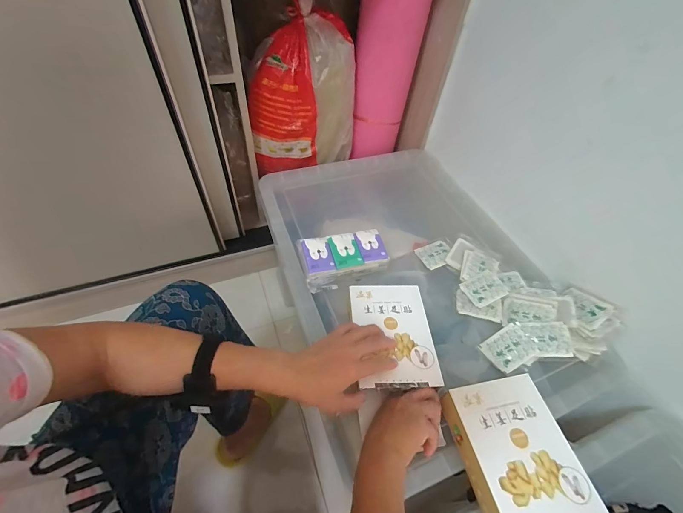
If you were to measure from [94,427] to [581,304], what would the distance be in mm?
763

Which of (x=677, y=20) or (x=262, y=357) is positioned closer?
(x=262, y=357)

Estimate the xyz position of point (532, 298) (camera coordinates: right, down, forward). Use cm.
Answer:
(35.8, 7.9, 58.6)

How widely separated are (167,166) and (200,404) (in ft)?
2.00

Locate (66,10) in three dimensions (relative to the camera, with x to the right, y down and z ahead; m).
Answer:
(-0.446, -0.398, 0.509)

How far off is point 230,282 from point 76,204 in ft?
1.47

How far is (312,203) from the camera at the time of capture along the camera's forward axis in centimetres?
83.1

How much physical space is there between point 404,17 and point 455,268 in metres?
0.58

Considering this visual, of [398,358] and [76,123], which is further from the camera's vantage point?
[76,123]

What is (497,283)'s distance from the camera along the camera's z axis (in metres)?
0.61

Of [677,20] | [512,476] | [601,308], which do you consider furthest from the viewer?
[677,20]

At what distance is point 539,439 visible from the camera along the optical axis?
390mm

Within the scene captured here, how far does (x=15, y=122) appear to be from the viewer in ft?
2.17

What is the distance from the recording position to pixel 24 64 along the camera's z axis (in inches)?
22.83

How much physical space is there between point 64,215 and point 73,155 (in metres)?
0.18

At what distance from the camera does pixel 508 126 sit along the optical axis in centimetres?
81.8

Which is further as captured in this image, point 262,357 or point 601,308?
point 601,308

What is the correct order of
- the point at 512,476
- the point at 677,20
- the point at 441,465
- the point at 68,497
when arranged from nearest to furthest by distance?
the point at 68,497 < the point at 512,476 < the point at 441,465 < the point at 677,20

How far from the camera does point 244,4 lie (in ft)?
2.87

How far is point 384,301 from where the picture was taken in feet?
1.70

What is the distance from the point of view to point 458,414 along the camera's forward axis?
16.46 inches

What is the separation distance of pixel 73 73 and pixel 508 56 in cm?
92.0

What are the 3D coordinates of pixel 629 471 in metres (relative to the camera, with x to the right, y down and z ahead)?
(0.399, 0.297, 0.435)
